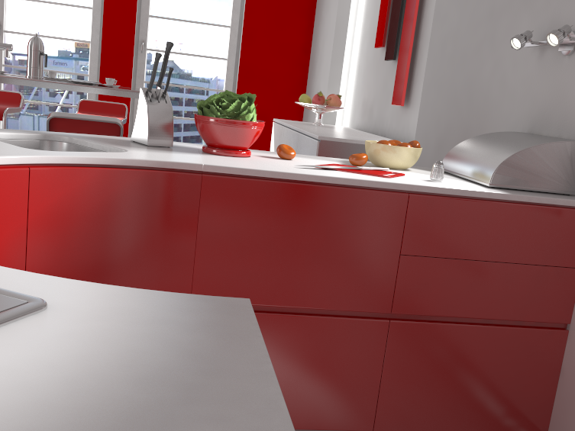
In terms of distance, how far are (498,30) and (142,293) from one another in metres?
2.50

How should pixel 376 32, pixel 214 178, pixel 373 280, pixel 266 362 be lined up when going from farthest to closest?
pixel 376 32, pixel 373 280, pixel 214 178, pixel 266 362

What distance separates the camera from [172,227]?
1874 millimetres

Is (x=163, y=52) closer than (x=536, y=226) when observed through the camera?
No

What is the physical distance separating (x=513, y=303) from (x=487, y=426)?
41cm

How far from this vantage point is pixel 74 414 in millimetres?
429

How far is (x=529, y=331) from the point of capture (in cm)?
212

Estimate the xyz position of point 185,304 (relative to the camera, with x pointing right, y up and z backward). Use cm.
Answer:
(-10, -9, -67)

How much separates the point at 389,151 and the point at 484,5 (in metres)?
1.08

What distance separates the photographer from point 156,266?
6.18ft

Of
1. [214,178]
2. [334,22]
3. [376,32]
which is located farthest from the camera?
[334,22]

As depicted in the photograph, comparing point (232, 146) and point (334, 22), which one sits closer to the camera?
point (232, 146)

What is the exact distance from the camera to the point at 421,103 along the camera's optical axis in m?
3.61

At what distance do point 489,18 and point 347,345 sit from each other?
166 centimetres

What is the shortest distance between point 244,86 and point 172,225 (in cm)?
497

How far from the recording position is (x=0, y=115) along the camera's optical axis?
509cm

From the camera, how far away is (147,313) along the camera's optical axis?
2.06 feet

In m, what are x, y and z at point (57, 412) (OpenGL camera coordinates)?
(-0.15, -0.13, -0.43)

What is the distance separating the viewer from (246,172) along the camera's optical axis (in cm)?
188

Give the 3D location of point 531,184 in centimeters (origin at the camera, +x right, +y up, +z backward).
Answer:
(77, 10, -213)

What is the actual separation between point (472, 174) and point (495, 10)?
1.00 meters

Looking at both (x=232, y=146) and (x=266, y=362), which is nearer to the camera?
(x=266, y=362)

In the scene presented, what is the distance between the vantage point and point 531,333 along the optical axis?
2.13 metres
